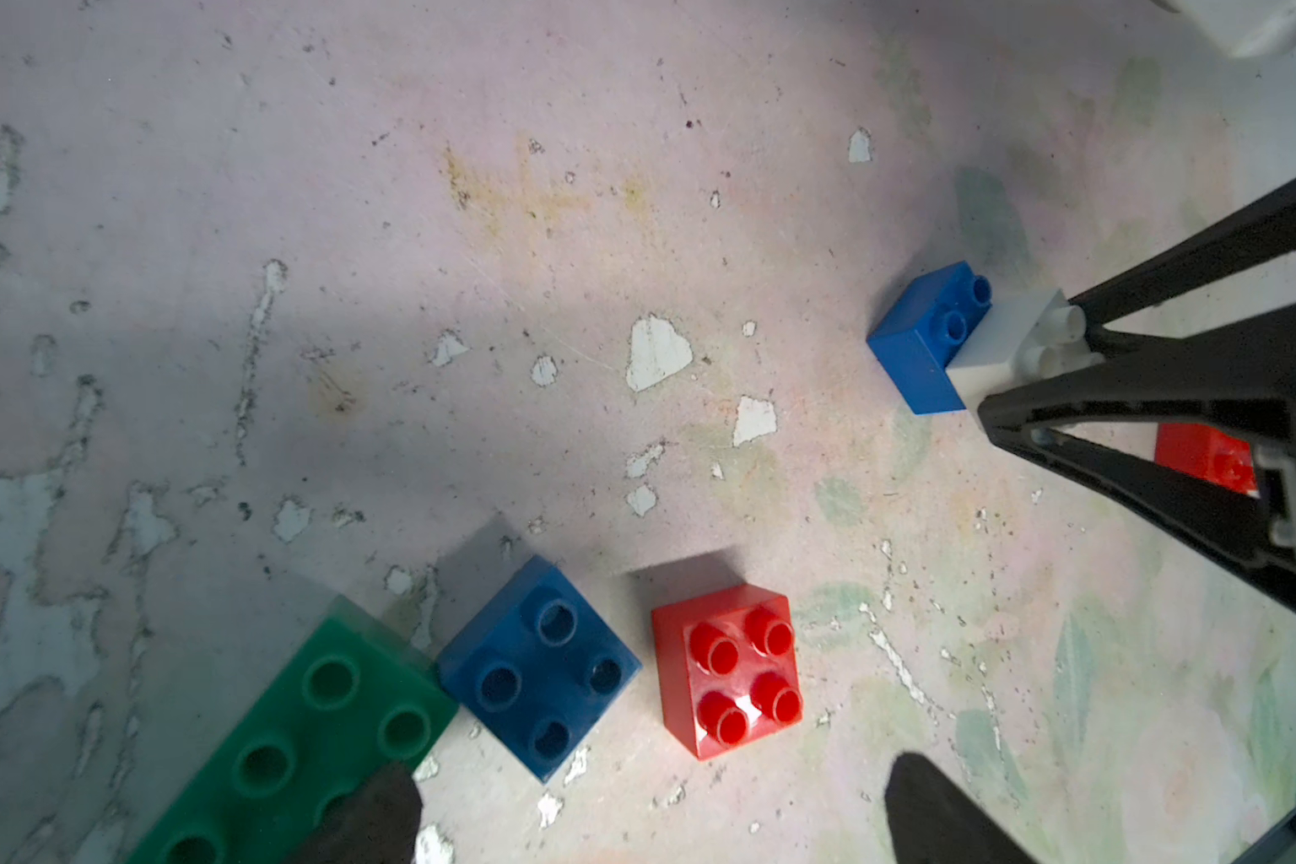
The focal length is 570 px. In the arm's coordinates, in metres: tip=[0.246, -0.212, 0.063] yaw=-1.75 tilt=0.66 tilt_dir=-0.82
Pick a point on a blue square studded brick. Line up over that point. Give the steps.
Blue square studded brick: at (537, 664)
Where the gripper would land: (594, 699)
Error right in the image ≈ -0.012 m
Error up in the image ≈ 0.008 m
Image right, in the arm's axes = (cos(yaw), sin(yaw)) = (cos(-1.75), sin(-1.75)) = (-0.178, -0.984)
Image up, in the arm's axes = (-sin(yaw), cos(yaw)) = (0.984, -0.178)
Move = error right × image right + error up × image up = -0.012 × (-0.178, -0.984) + 0.008 × (0.984, -0.178) = (0.010, 0.010) m
Goal = tip + move = (0.246, -0.212) + (0.010, 0.010) = (0.256, -0.202) m
Distance to move = √(0.010² + 0.010²) = 0.014 m
Lined up to begin with (within 0.02 m)? 0.014 < 0.02, so yes
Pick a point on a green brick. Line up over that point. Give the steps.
Green brick: at (357, 706)
Where the gripper would land: (594, 699)
Error right in the image ≈ -0.046 m
Error up in the image ≈ 0.006 m
Image right, in the arm's axes = (cos(yaw), sin(yaw)) = (cos(-1.75), sin(-1.75)) = (-0.178, -0.984)
Image up, in the arm's axes = (-sin(yaw), cos(yaw)) = (0.984, -0.178)
Move = error right × image right + error up × image up = -0.046 × (-0.178, -0.984) + 0.006 × (0.984, -0.178) = (0.014, 0.044) m
Goal = tip + move = (0.246, -0.212) + (0.014, 0.044) = (0.260, -0.168) m
Distance to move = √(0.014² + 0.044²) = 0.046 m
Lined up to begin with (within 0.02 m)? 0.046 ≥ 0.02, so no
